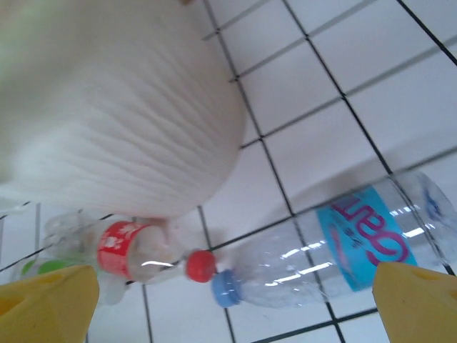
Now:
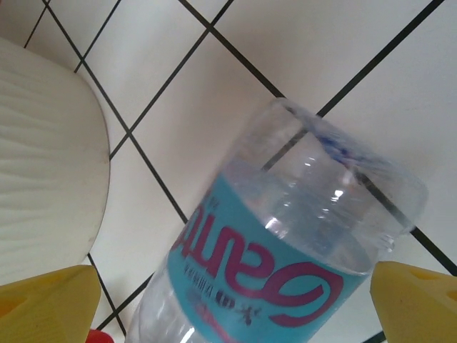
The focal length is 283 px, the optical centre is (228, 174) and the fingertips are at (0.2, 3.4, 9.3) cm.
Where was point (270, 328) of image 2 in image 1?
[362, 256]
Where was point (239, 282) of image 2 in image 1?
[361, 227]
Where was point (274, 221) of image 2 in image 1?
[394, 212]
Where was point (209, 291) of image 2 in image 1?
[341, 225]
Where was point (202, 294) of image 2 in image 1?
[337, 225]
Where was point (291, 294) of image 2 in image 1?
[382, 245]
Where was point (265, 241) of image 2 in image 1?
[385, 217]
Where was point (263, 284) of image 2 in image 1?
[372, 233]
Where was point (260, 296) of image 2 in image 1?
[368, 238]
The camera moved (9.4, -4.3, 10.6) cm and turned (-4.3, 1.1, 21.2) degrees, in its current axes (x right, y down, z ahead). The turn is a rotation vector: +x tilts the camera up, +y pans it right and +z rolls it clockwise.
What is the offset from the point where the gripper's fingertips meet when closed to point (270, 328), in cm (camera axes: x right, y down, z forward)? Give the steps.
Same point in image 1: (362, 256)
Lens distortion: small
With the camera's turn undone = (362, 256) rotated by (4.3, -1.1, -21.2) degrees = (370, 182)
Disparity in y = 182 - 328 = -146 px
Pixels from centre = 182 - 174 = 8 px
Depth = (focal length * move down - pixels from centre * move ahead) / disparity = (283 * (-4.3) - 8 * 10.6) / (-146) = (-1216.9 - 84.8) / (-146) = -1301.7 / (-146) = 8.9 cm
Right of the camera = (x - centre x) * depth / focal length = (270 - 228) * 8.9 / 283 = 1.3 cm
Down from the camera = (y - centre y) * depth / focal length = (328 - 174) * 8.9 / 283 = 4.8 cm
From the fingertips = (right, down, depth) - fingertips = (1.3, 4.8, 8.9) - (0.2, 3.4, 9.3) = (1.1, 1.4, -0.4) cm
Between the fingers? maybe
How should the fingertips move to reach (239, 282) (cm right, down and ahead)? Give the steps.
Same point in image 1: (361, 227)
Lens distortion: small
With the camera's turn undone = (361, 227) rotated by (4.3, -1.1, -21.2) degrees = (360, 156)
Disparity in y = 156 - 282 = -126 px
Pixels from centre = 156 - 174 = -18 px
Depth = (focal length * move down - pixels from centre * move ahead) / disparity = (283 * (-4.3) - (-18) * 10.6) / (-126) = (-1216.9 - (-190.8)) / (-126) = -1026.1 / (-126) = 8.1 cm
Right of the camera = (x - centre x) * depth / focal length = (239 - 228) * 8.1 / 283 = 0.3 cm
Down from the camera = (y - centre y) * depth / focal length = (282 - 174) * 8.1 / 283 = 3.1 cm
From the fingertips = (right, down, depth) - fingertips = (0.3, 3.1, 8.1) - (0.2, 3.4, 9.3) = (0.1, -0.3, -1.2) cm
Between the fingers? yes
